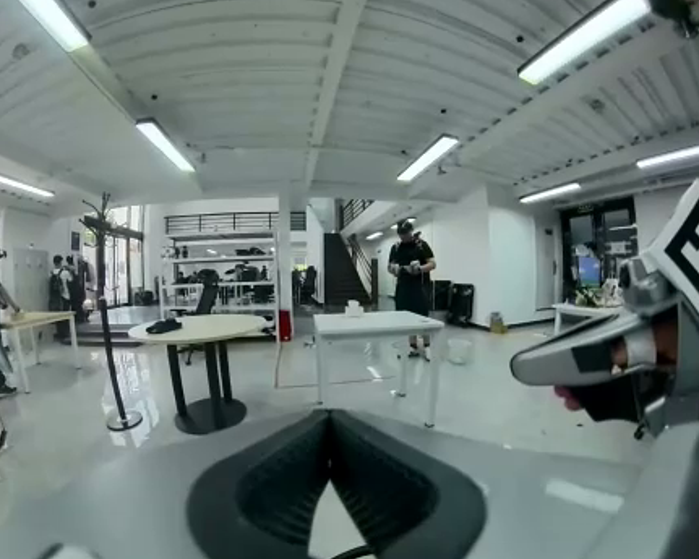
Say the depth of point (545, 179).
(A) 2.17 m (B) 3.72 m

B

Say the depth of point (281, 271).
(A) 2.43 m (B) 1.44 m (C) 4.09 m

C

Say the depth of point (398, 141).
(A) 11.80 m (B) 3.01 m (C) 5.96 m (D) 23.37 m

B

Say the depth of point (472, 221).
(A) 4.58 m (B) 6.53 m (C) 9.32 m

A

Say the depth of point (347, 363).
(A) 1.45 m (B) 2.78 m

B

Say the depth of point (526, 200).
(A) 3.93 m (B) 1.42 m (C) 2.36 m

A

